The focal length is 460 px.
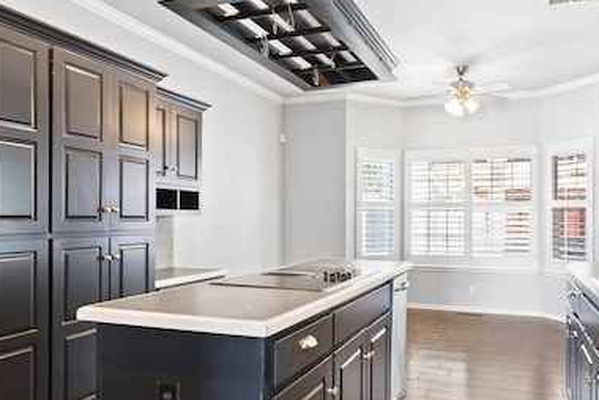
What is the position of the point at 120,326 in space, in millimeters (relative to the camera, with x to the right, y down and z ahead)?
(-580, 427, 1617)

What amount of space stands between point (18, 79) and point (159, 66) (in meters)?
1.80

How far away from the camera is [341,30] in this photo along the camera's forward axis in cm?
167

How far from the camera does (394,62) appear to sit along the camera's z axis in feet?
6.77

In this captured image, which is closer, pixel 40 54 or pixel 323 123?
pixel 40 54

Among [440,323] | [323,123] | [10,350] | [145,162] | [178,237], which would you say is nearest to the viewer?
[10,350]

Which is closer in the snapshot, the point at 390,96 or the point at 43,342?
the point at 43,342

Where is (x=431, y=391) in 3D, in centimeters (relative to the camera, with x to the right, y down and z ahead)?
(99, 143, 324)

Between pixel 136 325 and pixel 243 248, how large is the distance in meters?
3.84

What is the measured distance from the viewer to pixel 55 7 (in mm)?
3437

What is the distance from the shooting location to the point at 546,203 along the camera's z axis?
17.8 feet

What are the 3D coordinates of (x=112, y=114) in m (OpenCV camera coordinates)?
(-1.15, -0.54, 3.15)

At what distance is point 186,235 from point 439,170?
347 cm

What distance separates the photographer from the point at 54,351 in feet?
8.97

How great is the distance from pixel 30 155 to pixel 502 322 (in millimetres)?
4904

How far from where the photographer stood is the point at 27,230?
262cm

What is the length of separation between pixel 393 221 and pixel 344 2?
16.0ft

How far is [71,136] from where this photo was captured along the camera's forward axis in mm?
2876

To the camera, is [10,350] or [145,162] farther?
[145,162]

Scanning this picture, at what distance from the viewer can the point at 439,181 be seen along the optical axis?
612cm

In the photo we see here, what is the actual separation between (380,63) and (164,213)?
8.04 ft

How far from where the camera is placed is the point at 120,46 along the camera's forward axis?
3.95 m

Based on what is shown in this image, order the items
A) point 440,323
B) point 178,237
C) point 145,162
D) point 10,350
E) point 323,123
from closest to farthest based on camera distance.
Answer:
point 10,350 → point 145,162 → point 178,237 → point 440,323 → point 323,123
